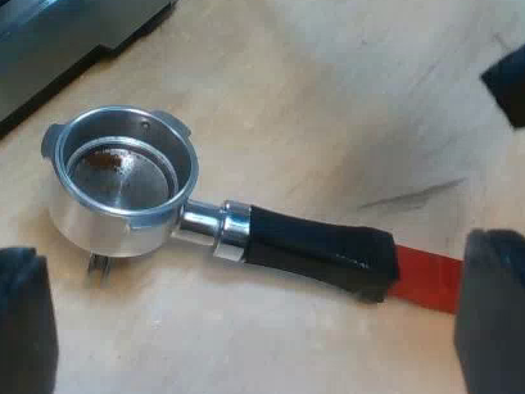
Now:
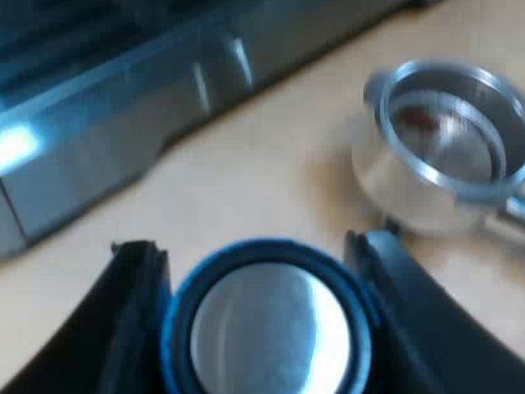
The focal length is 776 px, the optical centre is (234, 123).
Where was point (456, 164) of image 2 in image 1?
[138, 193]
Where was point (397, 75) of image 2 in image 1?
[70, 127]
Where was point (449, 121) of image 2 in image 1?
[128, 157]
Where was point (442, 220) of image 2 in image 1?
[128, 244]
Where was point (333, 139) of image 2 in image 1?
[42, 190]
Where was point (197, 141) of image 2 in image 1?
out of view
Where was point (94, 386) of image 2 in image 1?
on the gripper
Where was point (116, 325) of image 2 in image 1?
on the gripper
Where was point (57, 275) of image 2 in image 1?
out of view
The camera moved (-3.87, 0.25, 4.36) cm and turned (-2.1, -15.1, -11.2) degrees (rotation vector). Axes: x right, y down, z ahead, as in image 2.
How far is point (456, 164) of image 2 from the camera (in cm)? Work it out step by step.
Match in image 1: (138, 193)
Lens distortion: small
Without the rotation = (138, 193) rotated by (2.1, 15.1, 11.2) degrees = (333, 165)
Parallax in x = 333 - 456 = -123 px
Pixels from centre = 333 - 234 = 99 px
Depth = (focal length · move right - pixels from centre · move ahead) / parallax = (776 · (-3.87) - 99 · 4.36) / (-123) = (-3003.12 - 431.64) / (-123) = -3434.76 / (-123) = 27.9 cm
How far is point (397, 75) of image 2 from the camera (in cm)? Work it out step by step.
Match in image 1: (70, 127)
Lens distortion: small
Without the rotation = (70, 127) rotated by (2.1, 15.1, 11.2) degrees = (281, 87)
Parallax in x = 281 - 397 = -116 px
Pixels from centre = 281 - 234 = 47 px
Depth = (focal length · move right - pixels from centre · move ahead) / parallax = (776 · (-3.87) - 47 · 4.36) / (-116) = (-3003.12 - 204.92) / (-116) = -3208.04 / (-116) = 27.7 cm
